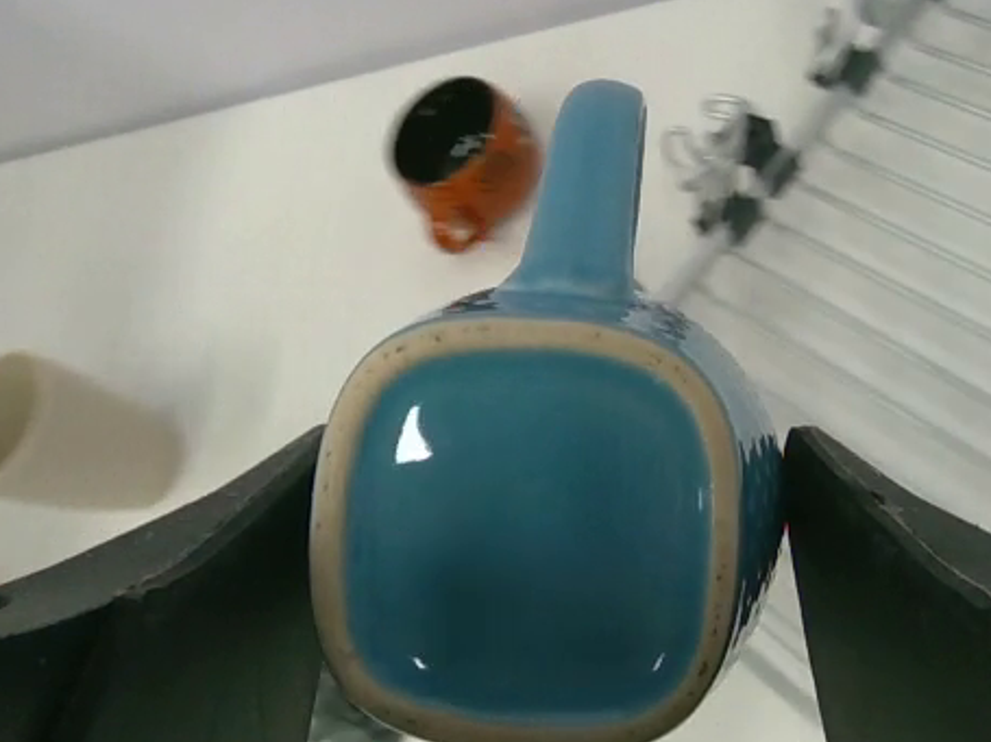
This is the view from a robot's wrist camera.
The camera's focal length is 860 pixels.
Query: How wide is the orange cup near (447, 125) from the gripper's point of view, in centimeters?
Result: Approx. 7.3 cm
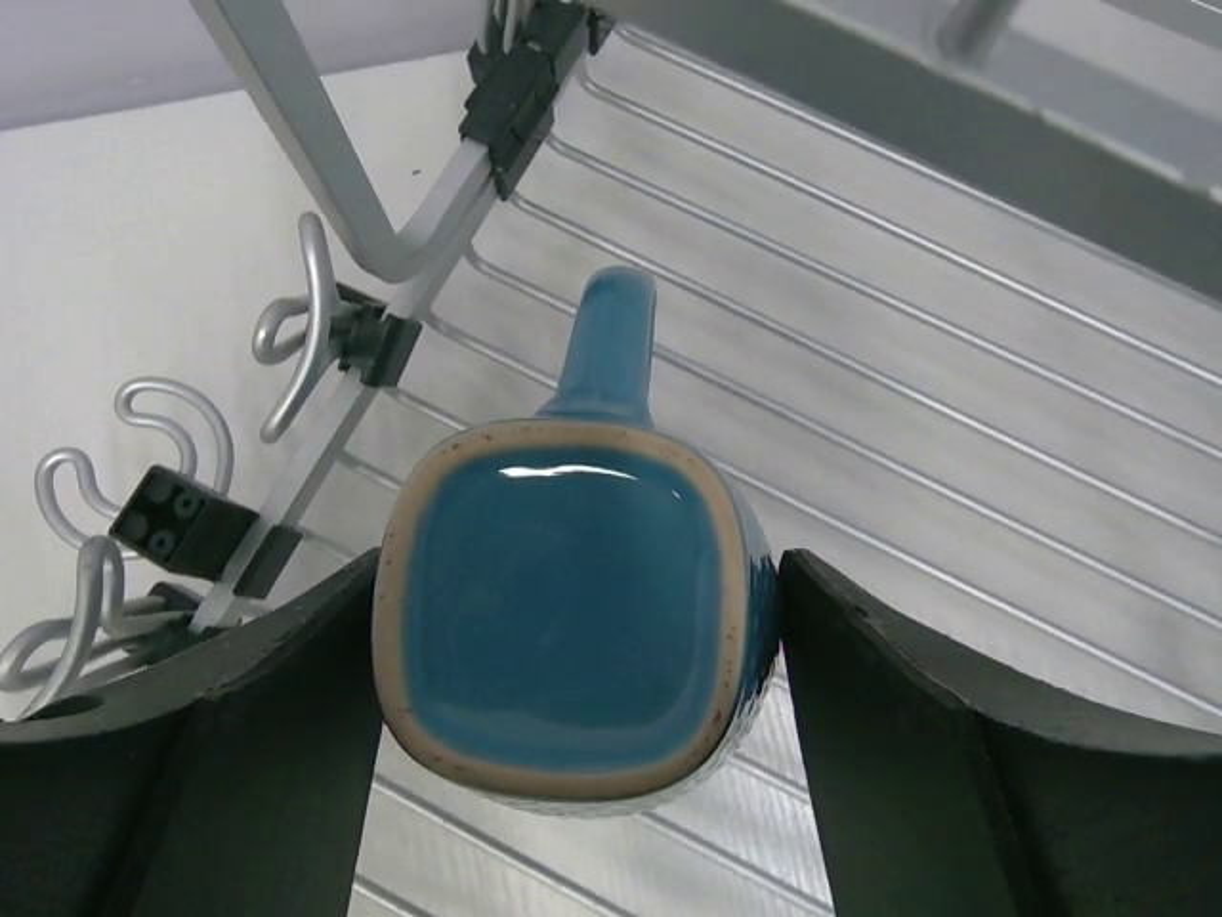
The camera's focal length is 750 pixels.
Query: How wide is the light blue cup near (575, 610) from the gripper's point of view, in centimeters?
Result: Approx. 5.3 cm
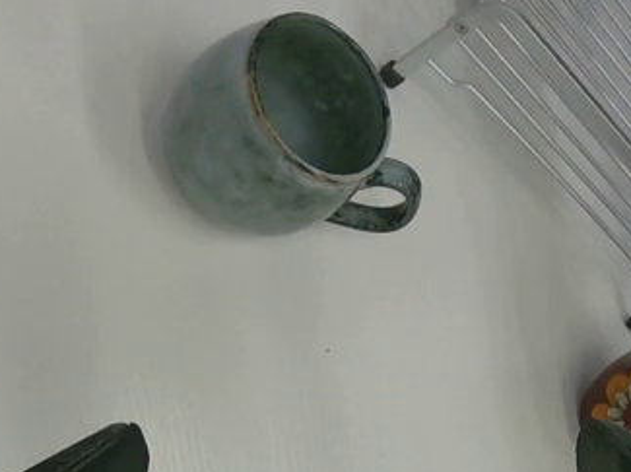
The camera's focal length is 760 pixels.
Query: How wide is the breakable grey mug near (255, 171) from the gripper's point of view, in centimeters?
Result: Approx. 10.5 cm
